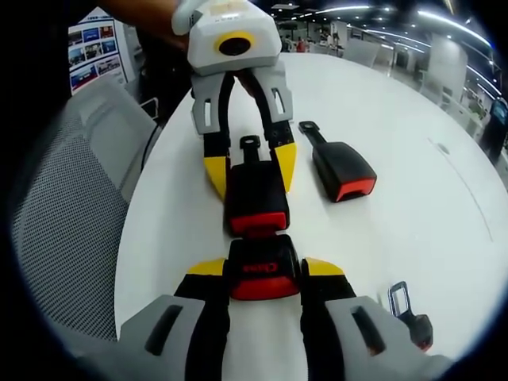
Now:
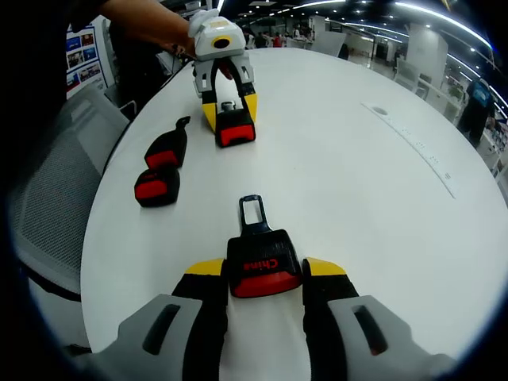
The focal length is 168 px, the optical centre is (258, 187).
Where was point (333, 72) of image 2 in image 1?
[385, 92]
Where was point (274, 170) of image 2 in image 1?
[395, 236]
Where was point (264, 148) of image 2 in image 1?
[379, 203]
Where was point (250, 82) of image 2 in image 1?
moved
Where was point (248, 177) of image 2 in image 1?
[375, 248]
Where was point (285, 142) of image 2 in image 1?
[394, 196]
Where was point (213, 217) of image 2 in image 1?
hidden
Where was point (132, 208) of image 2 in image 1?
hidden
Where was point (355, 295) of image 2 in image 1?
on the gripper
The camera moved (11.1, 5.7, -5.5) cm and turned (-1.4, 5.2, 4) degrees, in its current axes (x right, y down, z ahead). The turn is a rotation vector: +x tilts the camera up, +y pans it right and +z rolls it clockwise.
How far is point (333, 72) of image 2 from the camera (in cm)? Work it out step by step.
Same point in image 1: (385, 92)
Lens distortion: too large to triangulate
Depth ≈ 50.4 cm
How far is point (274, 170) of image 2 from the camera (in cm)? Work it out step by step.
Same point in image 1: (395, 236)
Lens distortion: too large to triangulate
Depth ≈ 18.9 cm
